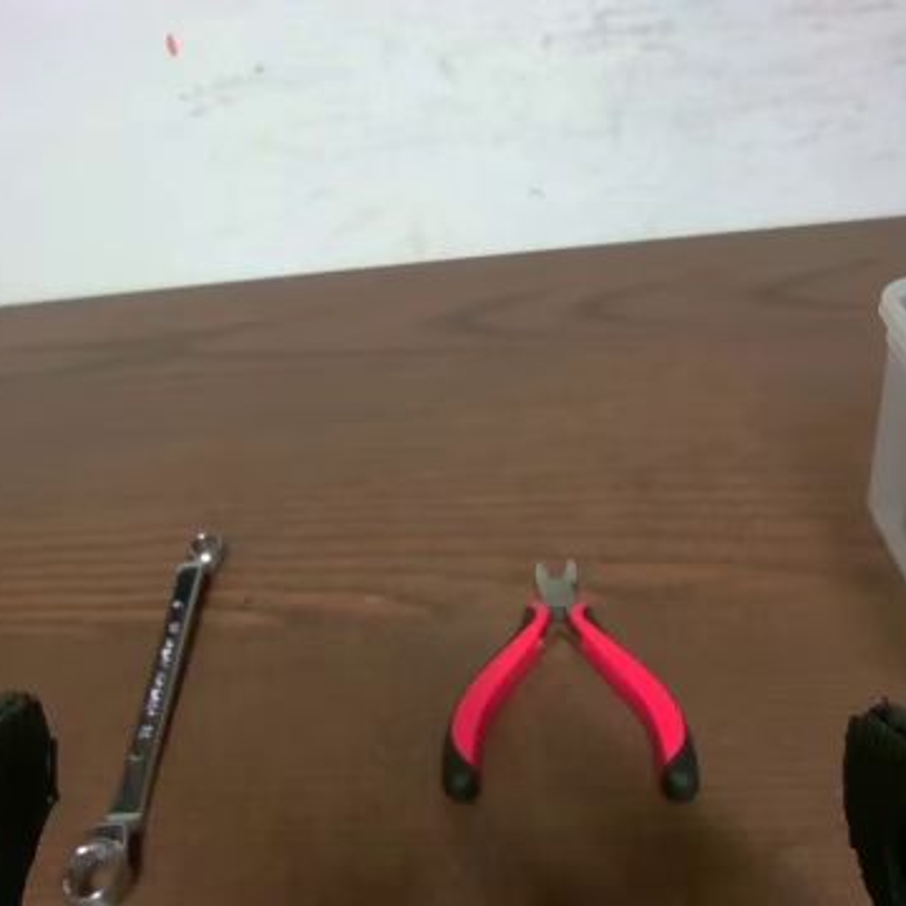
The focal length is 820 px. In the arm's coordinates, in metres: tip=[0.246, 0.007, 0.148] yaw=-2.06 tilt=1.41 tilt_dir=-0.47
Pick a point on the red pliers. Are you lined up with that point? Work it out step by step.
Red pliers: at (627, 680)
Going straight down, the gripper lands: below the image
Gap right in the image ≈ 0.045 m
Gap up in the image ≈ 0.124 m
Image right, in the arm's axes = (cos(yaw), sin(yaw)) = (cos(-2.06), sin(-2.06)) = (-0.470, -0.883)
Image up, in the arm's axes = (-sin(yaw), cos(yaw)) = (0.883, -0.470)
Move = gap right × image right + gap up × image up = 0.045 × (-0.470, -0.883) + 0.124 × (0.883, -0.470) = (0.088, -0.098) m
Goal = tip + move = (0.246, 0.007) + (0.088, -0.098) = (0.334, -0.091) m
Length of the move = √(0.088² + (-0.098)²) = 0.132 m
Lined up (within 0.02 m)? 0.132 ≥ 0.02, so no
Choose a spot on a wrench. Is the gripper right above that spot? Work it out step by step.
Wrench: at (157, 713)
Going straight down, the gripper lands: below the image
Gap right in the image ≈ -0.125 m
Gap up in the image ≈ 0.131 m
Image right, in the arm's axes = (cos(yaw), sin(yaw)) = (cos(-2.06), sin(-2.06)) = (-0.470, -0.883)
Image up, in the arm's axes = (-sin(yaw), cos(yaw)) = (0.883, -0.470)
Move = gap right × image right + gap up × image up = -0.125 × (-0.470, -0.883) + 0.131 × (0.883, -0.470) = (0.174, 0.049) m
Goal = tip + move = (0.246, 0.007) + (0.174, 0.049) = (0.420, 0.056) m
Length of the move = √(0.174² + 0.049²) = 0.181 m
Lined up (within 0.02 m)? 0.181 ≥ 0.02, so no
